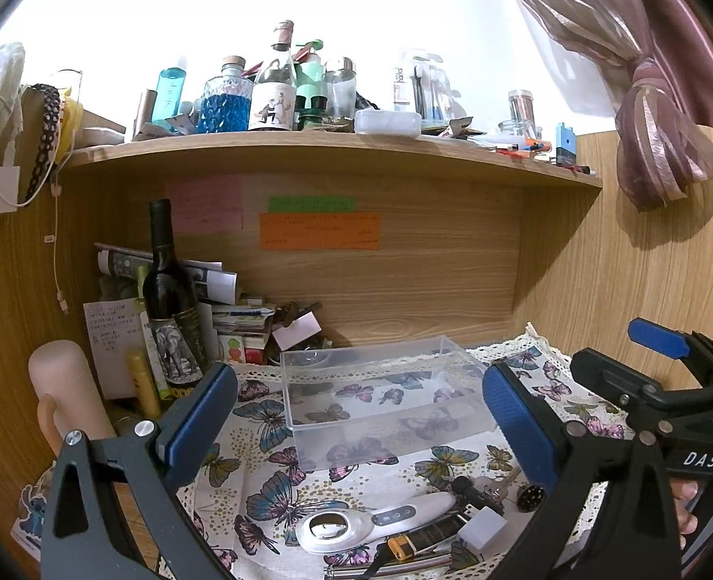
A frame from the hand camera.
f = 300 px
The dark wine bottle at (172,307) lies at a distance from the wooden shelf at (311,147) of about 22.7 cm.
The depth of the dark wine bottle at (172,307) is 28.7 cm.
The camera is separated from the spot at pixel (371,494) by 24.6 cm.
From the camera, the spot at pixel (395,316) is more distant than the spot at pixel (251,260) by 7.7 cm.
